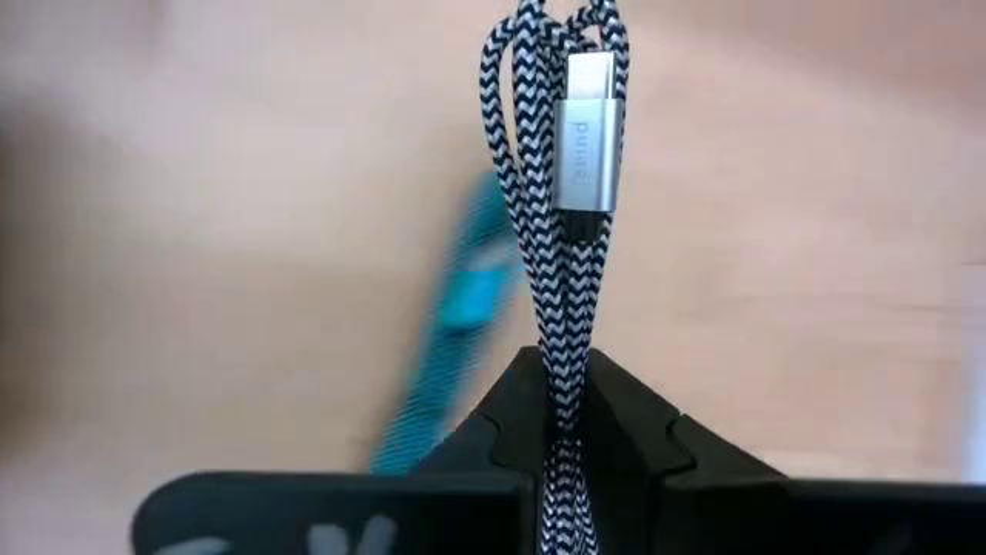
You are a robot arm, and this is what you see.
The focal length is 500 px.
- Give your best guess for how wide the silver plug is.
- 0.010 m
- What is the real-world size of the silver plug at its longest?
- 0.029 m
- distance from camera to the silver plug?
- 0.079 m
